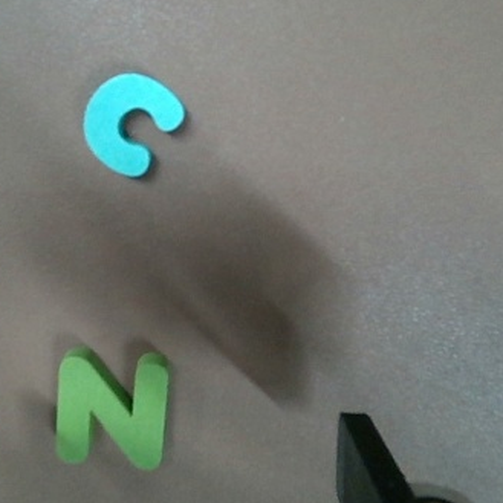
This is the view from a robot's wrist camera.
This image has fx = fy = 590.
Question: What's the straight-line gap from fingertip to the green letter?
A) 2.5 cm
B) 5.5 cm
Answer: A)

